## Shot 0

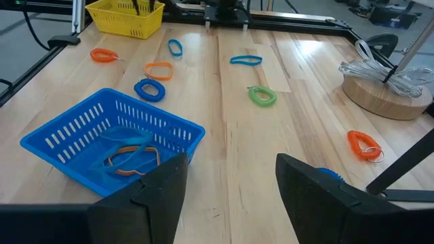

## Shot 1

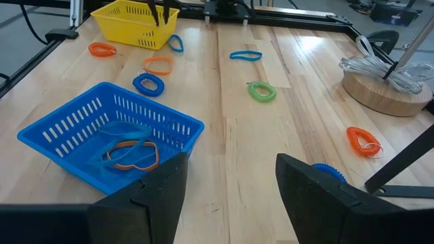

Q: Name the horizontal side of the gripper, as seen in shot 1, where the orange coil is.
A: Right.
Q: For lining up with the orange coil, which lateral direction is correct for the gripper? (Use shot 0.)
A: Right.
